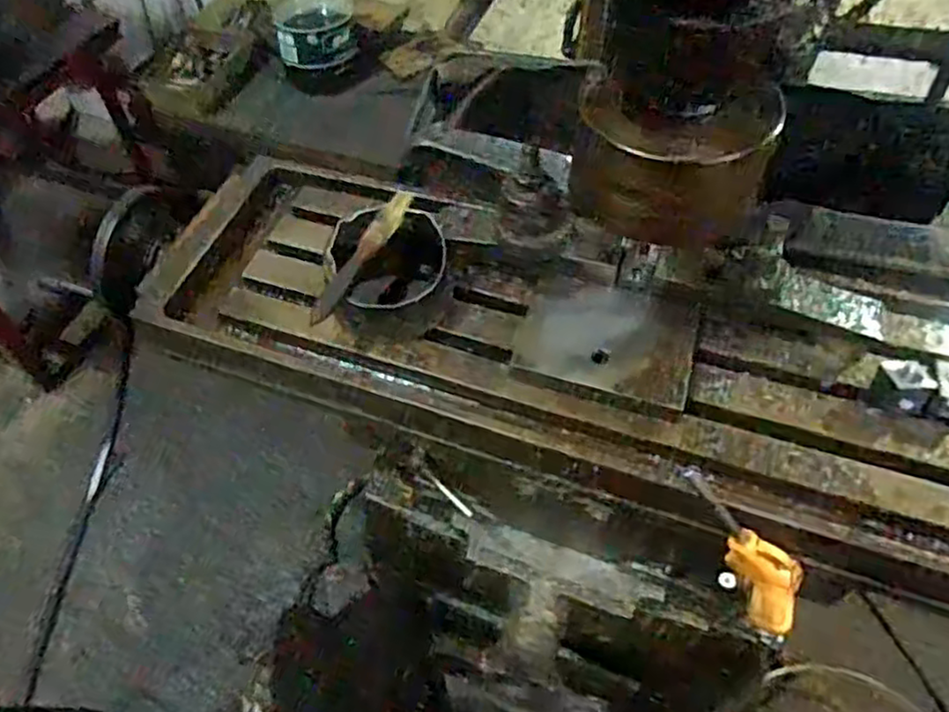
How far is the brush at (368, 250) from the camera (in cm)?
57.3
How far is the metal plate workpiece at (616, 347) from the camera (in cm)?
54.5
